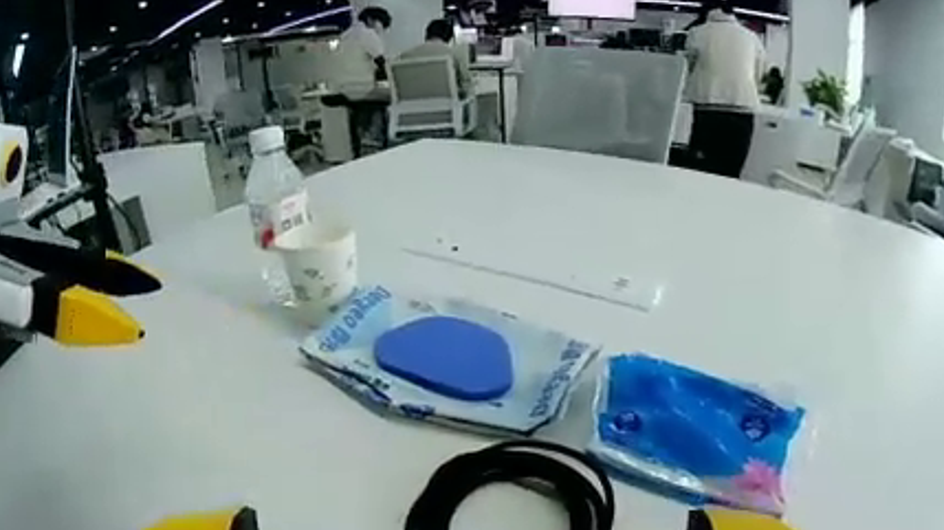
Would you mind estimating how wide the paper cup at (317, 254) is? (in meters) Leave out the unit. 0.062
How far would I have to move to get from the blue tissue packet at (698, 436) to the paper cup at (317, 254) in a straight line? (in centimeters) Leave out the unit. 32.1
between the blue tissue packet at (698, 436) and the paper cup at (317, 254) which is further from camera paper cup
